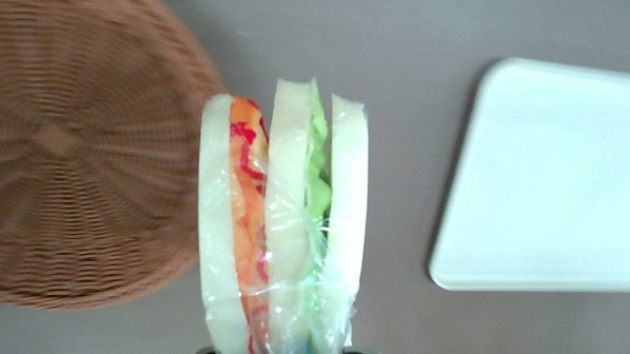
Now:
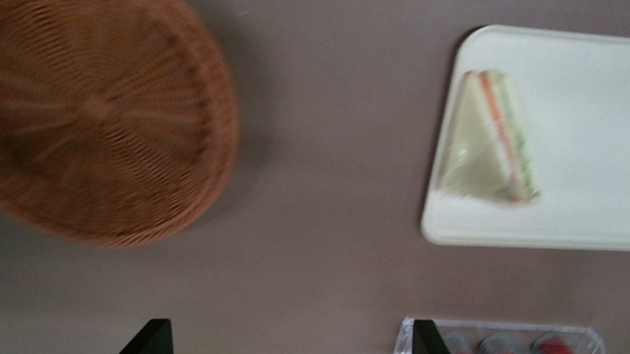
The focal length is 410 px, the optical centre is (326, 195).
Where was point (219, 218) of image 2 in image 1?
hidden
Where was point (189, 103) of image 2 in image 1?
[173, 137]
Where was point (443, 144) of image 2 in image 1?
[457, 185]
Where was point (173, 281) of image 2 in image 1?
[143, 340]
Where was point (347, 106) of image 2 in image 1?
hidden
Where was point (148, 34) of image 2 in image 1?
[125, 53]
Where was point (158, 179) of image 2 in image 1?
[131, 225]
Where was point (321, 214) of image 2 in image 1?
hidden
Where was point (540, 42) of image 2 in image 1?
[562, 79]
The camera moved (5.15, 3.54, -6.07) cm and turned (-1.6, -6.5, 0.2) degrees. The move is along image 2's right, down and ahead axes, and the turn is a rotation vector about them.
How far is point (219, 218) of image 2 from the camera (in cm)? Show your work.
Same point in image 1: hidden, so can't triangulate
Estimated depth ≈ 50.6 cm
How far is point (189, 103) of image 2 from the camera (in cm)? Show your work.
Same point in image 1: (173, 137)
Lens distortion: small
Corrected for the turn = (173, 137) rotated by (1.6, 6.5, -0.2) degrees = (223, 128)
Disparity in x = 223 - 189 = 34 px
Pixels from centre = 223 - 326 = -103 px
Depth = (focal length × move right - pixels from centre × move ahead) / disparity = (410 × 5.15 - (-103) × (-6.07)) / 34 = (2111.5 - 625.21) / 34 = 1486.29 / 34 = 43.7 cm
